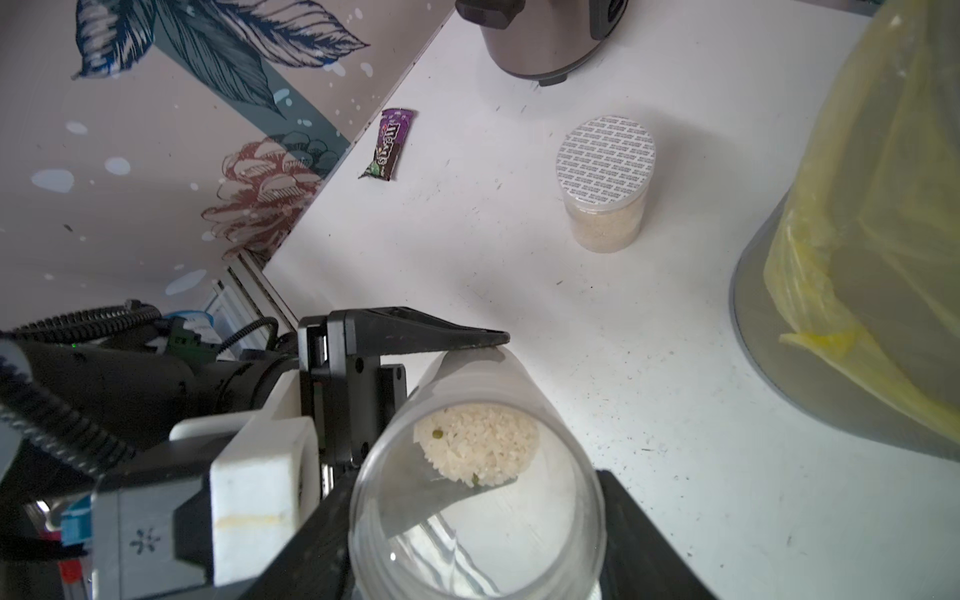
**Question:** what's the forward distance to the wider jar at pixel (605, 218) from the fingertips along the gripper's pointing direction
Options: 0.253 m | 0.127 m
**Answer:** 0.253 m

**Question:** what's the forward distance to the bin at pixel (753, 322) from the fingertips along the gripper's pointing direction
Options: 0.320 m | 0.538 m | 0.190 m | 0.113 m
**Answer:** 0.190 m

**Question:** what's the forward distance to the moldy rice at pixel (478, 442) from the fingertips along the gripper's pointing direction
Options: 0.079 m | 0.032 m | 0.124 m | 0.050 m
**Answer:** 0.050 m

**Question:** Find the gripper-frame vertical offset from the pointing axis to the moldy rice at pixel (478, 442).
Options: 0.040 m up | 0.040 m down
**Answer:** 0.040 m down

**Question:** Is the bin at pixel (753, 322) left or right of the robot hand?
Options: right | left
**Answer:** right

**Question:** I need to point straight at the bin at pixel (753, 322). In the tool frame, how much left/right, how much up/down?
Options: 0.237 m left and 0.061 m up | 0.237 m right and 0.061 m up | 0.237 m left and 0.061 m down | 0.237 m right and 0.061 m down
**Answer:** 0.237 m right and 0.061 m down

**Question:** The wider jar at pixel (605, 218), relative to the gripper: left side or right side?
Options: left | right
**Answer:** right

